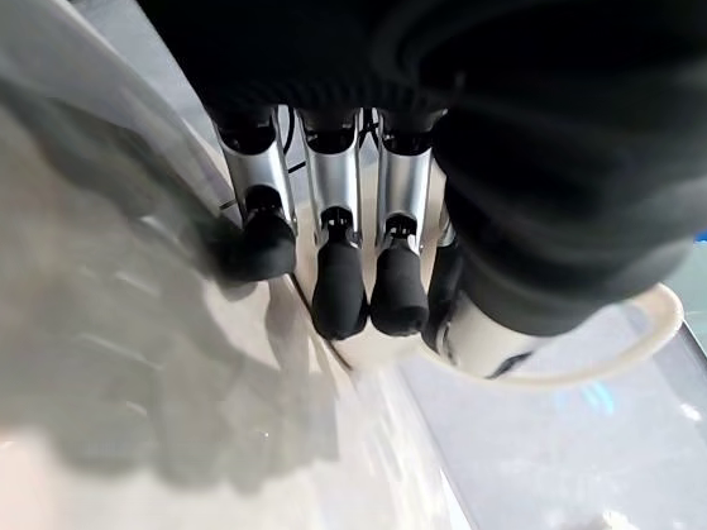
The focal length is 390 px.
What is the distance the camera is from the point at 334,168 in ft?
0.450

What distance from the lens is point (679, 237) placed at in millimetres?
63

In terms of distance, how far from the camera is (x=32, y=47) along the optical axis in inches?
3.11

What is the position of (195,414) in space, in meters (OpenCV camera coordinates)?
(-0.029, 0.027, 0.073)

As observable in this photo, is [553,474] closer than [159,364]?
No

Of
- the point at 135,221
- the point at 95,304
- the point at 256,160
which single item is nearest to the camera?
the point at 95,304

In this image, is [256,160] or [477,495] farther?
[477,495]

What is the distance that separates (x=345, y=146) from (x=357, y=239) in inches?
1.52

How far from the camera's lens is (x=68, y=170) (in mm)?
73

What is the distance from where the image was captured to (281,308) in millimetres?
146

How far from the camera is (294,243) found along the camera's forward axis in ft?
0.415

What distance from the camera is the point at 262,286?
13.5 centimetres

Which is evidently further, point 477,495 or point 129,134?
point 477,495

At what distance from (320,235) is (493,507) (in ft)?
1.436

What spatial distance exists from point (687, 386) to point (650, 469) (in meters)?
0.108

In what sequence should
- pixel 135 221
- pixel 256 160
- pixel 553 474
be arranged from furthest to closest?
pixel 553 474, pixel 256 160, pixel 135 221

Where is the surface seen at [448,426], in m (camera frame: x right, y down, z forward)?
(0.113, 0.195, 0.461)

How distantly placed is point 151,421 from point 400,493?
169mm

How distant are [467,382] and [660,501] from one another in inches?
9.72

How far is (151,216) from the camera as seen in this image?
0.091 m

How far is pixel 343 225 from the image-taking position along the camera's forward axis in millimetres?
153

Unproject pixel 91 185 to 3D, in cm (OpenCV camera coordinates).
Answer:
(-4.8, -1.4, 7.7)
